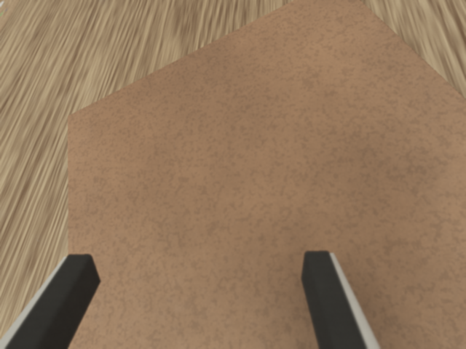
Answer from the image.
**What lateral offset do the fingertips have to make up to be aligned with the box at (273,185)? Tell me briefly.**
From here, 2.6 cm to the right.

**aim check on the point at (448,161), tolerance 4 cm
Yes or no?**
no

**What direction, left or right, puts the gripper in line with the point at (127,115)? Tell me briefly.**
Left for the point at (127,115).

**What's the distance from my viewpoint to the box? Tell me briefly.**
Estimated at 11.2 cm.

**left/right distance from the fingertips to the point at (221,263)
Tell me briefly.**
Just about 0.6 cm to the right.

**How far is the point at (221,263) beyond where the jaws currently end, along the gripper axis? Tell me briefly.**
1.2 cm in the pointing direction.

